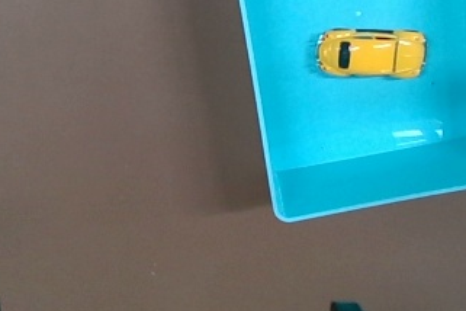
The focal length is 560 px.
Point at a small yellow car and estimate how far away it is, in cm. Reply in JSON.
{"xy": [347, 53], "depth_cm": 54.6}
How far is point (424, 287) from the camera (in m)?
0.651
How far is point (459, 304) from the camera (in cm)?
65.9
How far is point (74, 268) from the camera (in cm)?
63.2
